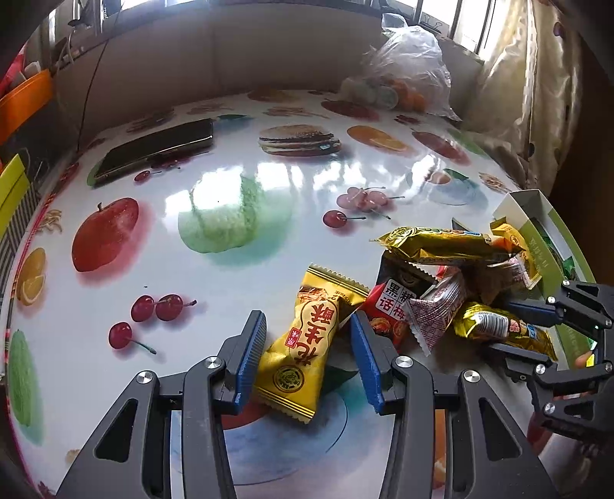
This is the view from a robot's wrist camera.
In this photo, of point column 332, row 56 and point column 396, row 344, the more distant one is point column 332, row 56.
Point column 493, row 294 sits 0.137 m from the camera.
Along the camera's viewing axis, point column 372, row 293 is 0.128 m out.
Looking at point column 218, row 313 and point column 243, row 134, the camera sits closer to point column 218, row 313.
